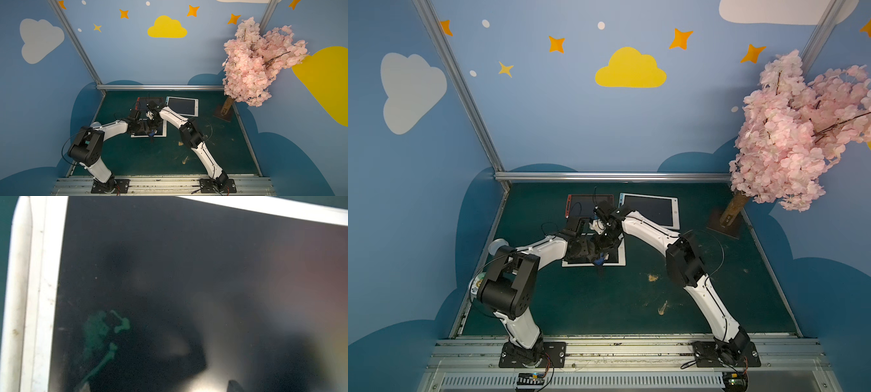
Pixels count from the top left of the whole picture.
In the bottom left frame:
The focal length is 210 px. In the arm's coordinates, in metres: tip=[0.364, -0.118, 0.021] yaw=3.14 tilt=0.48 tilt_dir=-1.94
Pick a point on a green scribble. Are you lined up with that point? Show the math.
Green scribble: pixel (102, 332)
Where the gripper would land: (155, 375)
Gap right in the image ≈ -0.024 m
Gap up in the image ≈ 0.021 m
Image right, in the arm's axes = (cos(yaw), sin(yaw)) = (cos(3.14), sin(3.14)) = (-1.000, 0.002)
Image up, in the arm's axes = (-sin(yaw), cos(yaw)) = (-0.002, -1.000)
Move = gap right * image right + gap up * image up = -0.024 * (-1.000, 0.002) + 0.021 * (-0.002, -1.000) = (0.024, -0.021) m
New position = tip + move = (0.364, -0.118) + (0.024, -0.021) = (0.388, -0.139) m
Length of the move = sqrt(0.024^2 + (-0.021)^2) = 0.032 m
Lined up (within 0.02 m)? 0.032 >= 0.02, so no
